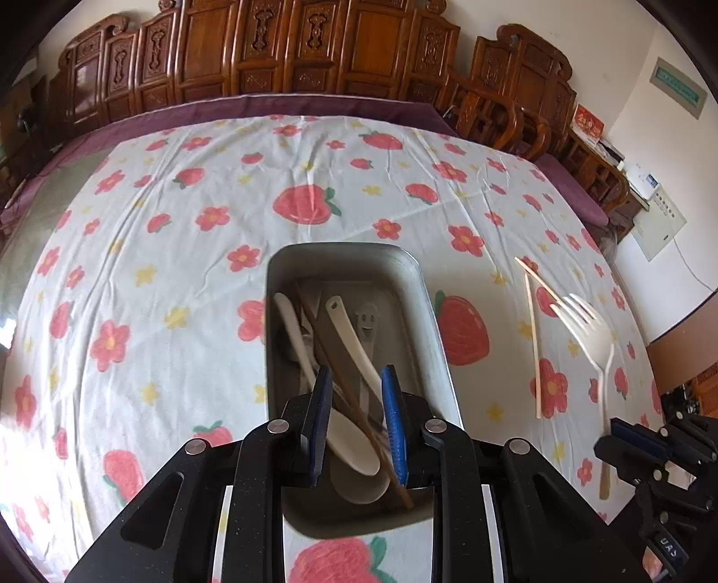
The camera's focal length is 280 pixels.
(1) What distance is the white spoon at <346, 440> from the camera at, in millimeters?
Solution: 169 mm
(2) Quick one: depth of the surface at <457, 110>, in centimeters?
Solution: 82.4 cm
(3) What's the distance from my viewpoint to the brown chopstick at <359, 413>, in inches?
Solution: 7.5 in
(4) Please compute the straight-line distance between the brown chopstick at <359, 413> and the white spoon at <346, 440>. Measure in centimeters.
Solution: 2.5 cm
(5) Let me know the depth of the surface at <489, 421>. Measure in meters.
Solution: 0.216 m
